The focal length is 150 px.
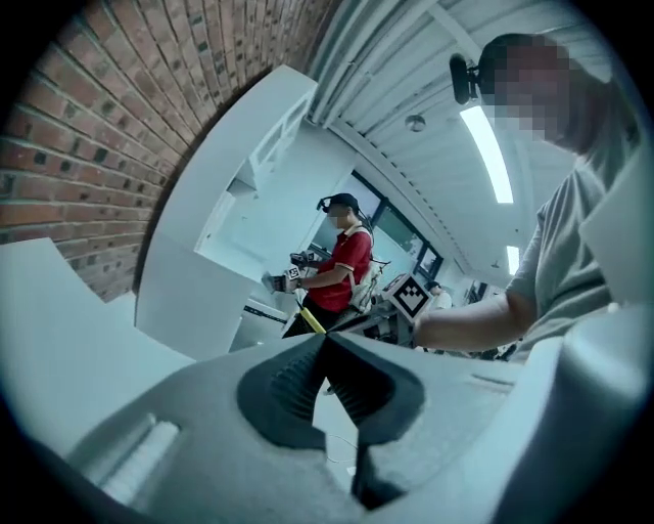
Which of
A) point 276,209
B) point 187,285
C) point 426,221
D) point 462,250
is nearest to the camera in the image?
point 187,285

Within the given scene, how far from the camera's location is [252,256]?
1146 mm

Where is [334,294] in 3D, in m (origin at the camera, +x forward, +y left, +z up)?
(0.996, -0.057, -0.224)

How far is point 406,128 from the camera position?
56.64 inches

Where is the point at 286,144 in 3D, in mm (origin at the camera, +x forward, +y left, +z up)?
(1223, 368, 1081)

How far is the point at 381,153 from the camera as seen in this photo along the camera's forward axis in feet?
6.79

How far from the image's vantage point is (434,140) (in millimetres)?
1364

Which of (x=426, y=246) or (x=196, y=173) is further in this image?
(x=426, y=246)

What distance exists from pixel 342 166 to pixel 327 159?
25.2 centimetres

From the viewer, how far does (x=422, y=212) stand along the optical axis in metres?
2.60

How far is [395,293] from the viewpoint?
0.22 meters

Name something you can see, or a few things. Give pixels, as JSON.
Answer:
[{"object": "knife", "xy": [309, 316]}]

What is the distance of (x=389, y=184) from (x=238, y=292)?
8.717 feet

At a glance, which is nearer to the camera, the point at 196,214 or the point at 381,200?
the point at 196,214

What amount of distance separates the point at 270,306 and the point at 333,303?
0.41 metres

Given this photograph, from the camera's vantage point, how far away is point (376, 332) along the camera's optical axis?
0.23 meters

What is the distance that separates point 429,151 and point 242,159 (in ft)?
7.31

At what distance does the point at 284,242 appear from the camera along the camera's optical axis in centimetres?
198.3
